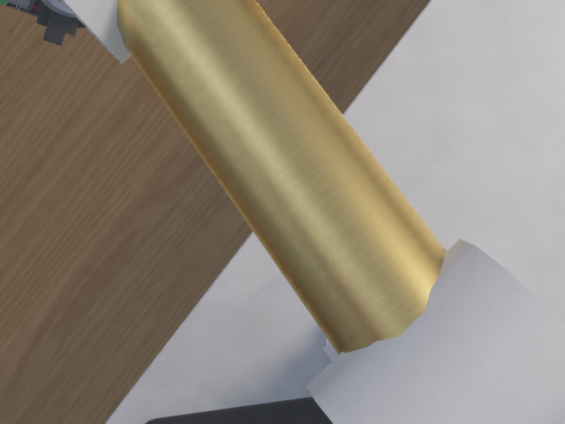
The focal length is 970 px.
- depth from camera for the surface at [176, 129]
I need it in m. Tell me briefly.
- Approximately 1.76 m.
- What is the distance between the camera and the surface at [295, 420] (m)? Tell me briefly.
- Estimated at 1.06 m.
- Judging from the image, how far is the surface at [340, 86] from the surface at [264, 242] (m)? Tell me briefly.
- About 1.29 m apart.
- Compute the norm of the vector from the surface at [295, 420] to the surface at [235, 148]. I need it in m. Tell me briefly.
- ~0.62 m
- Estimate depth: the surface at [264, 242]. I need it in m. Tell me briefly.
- Roughly 0.51 m from the viewpoint.
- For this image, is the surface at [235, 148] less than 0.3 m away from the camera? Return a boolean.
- False
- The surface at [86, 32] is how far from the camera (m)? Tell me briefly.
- It's 1.77 m away.
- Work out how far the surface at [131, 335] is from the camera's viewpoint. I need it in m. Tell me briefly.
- Estimated at 1.75 m.
